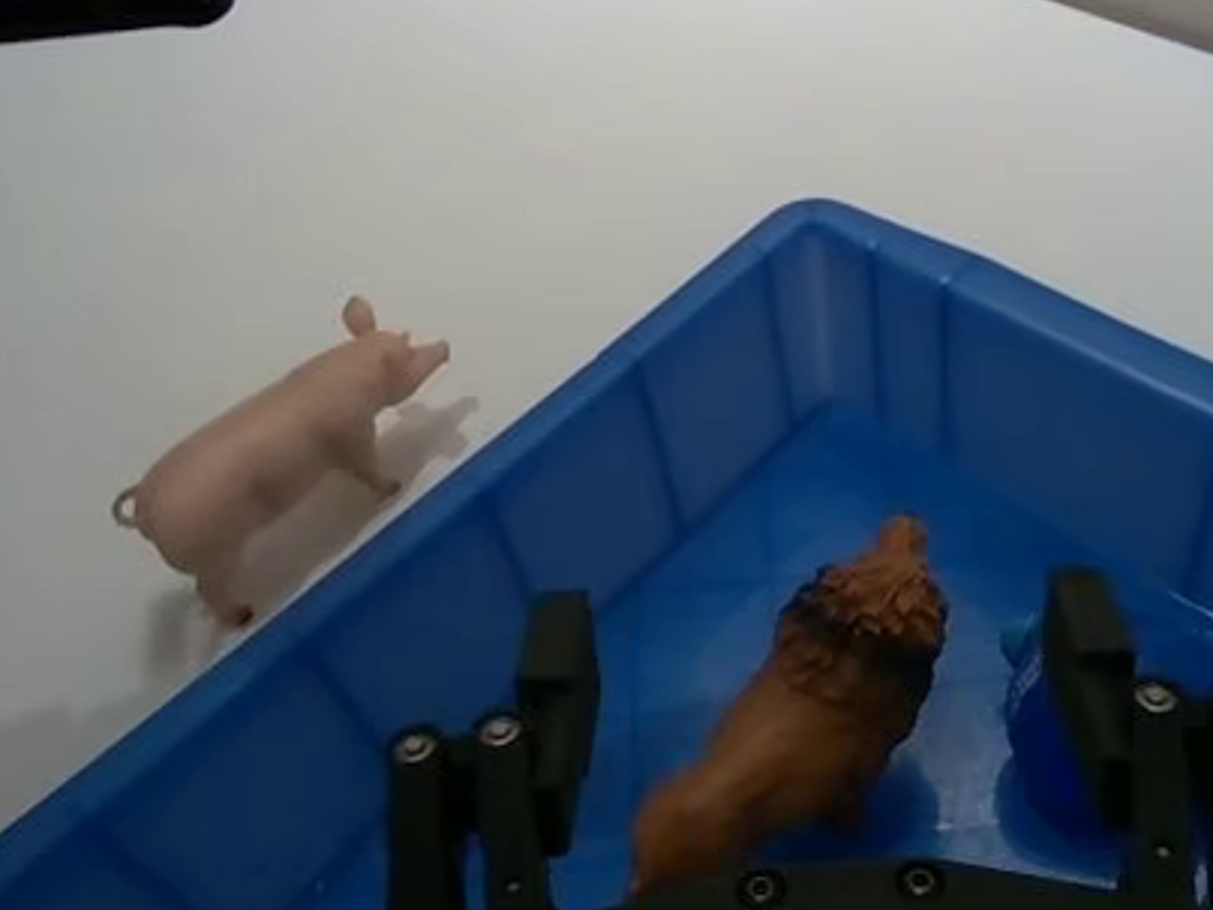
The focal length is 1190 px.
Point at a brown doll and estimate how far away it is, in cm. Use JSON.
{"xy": [806, 719], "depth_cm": 23.1}
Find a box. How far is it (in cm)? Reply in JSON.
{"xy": [674, 455], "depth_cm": 30.6}
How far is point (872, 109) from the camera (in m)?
0.466
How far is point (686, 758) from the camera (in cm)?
28.0
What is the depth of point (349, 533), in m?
0.344
